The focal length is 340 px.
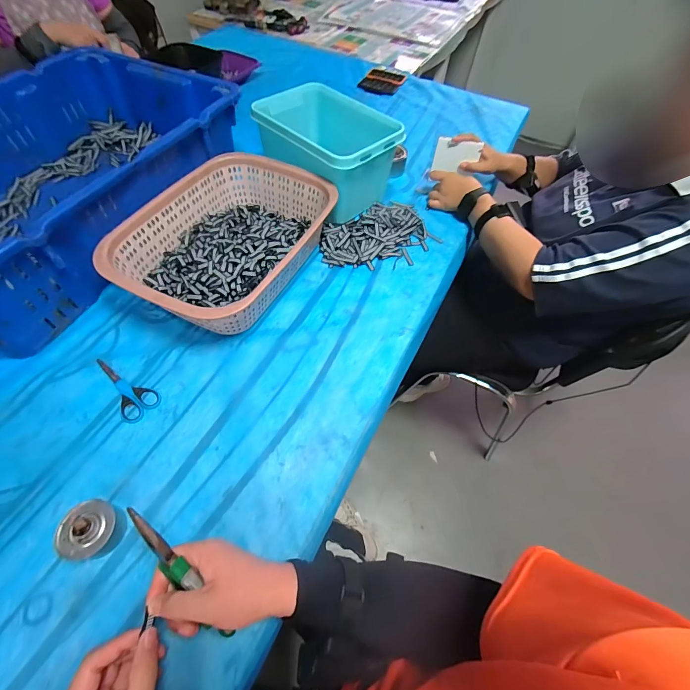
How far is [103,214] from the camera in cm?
54.8

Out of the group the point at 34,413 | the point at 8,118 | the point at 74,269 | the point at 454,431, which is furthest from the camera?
the point at 454,431

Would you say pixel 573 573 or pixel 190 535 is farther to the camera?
pixel 190 535

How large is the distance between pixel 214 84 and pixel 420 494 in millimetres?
1256

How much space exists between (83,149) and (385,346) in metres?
0.88

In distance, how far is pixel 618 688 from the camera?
18.7cm

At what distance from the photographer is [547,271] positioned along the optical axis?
618mm

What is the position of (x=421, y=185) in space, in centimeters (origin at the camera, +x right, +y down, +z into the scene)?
(18.5, -38.3, 82.7)

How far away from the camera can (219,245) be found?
1.958 ft

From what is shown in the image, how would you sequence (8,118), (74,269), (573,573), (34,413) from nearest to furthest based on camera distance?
(573,573)
(34,413)
(74,269)
(8,118)

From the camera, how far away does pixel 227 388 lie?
0.52 meters

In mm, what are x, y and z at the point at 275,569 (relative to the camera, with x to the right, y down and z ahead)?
(-70, 228, 349)

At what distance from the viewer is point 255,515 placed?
0.43 meters

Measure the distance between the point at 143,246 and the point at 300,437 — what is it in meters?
0.42

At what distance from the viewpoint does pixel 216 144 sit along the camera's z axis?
70.2 cm

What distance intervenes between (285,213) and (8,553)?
26.35 inches

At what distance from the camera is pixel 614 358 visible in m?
0.74

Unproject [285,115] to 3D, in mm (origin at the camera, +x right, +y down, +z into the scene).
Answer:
(-126, -486, 729)

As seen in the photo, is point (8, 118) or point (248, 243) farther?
point (8, 118)

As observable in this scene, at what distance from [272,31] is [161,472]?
1655mm

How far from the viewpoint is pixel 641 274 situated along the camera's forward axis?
0.56 m

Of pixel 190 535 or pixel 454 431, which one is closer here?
pixel 190 535

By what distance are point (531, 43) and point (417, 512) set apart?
99.09 inches
